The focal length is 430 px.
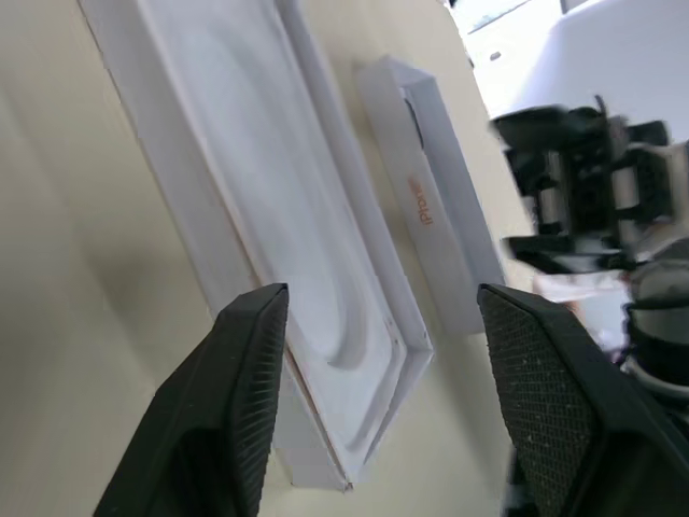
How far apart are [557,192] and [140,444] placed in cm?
23.7

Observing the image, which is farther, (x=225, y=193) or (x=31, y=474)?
(x=225, y=193)

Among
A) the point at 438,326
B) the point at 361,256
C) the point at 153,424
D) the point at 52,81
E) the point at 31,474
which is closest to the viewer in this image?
the point at 153,424

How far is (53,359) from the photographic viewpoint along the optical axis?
0.092 m

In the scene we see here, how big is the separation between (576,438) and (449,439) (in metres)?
0.203

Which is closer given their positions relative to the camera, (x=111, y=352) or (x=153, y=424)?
(x=153, y=424)

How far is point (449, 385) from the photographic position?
270mm

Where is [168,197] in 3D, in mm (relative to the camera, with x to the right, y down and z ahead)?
(-54, -19, 127)

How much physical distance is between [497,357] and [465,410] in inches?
8.17

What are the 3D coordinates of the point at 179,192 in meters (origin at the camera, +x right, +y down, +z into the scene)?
(-0.050, -0.021, 0.125)

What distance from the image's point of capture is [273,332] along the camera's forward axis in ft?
0.304

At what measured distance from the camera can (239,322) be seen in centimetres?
8.0

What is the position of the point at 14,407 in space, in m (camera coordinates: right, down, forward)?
(-0.067, 0.030, 0.084)

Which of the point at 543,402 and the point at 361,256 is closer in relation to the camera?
the point at 543,402

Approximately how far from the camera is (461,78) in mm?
569

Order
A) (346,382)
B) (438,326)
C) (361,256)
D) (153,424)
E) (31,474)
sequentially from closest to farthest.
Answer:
(153,424), (31,474), (346,382), (361,256), (438,326)

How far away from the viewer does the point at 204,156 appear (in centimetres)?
12.1

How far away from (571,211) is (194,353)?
0.212 meters

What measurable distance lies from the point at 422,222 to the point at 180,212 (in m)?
0.206

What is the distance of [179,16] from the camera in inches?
5.76

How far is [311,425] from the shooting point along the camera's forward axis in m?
0.124

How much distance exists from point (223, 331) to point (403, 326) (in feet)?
0.528

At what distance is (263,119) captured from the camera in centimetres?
18.0
